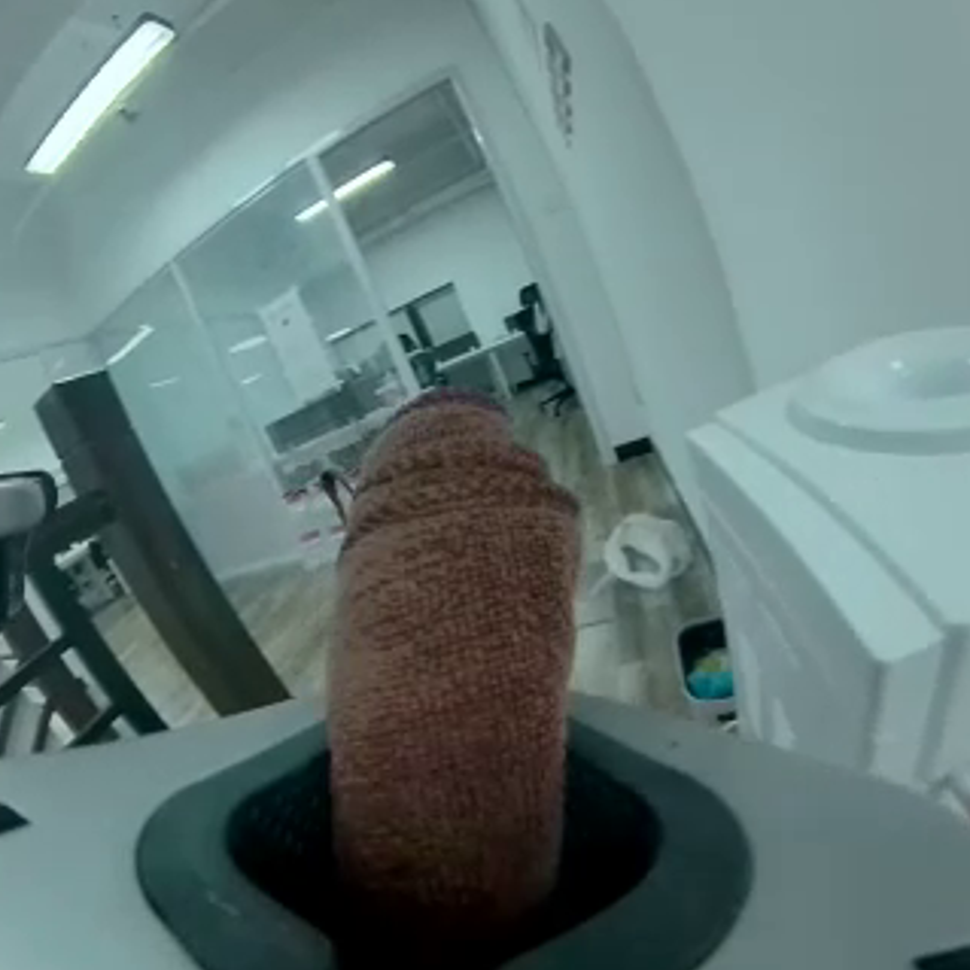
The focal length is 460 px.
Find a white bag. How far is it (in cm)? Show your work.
Position in the image: (646, 548)
Edges: (606, 551), (688, 551)
Apparent size = 688 - 606 = 82 px
Actual size ~ 29.1 cm
Depth = focal length * actual size / apparent size = 460 * 29.1 / 82 = 163.2 cm
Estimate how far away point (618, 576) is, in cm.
151.5
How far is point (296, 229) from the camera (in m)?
2.52
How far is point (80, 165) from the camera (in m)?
2.14
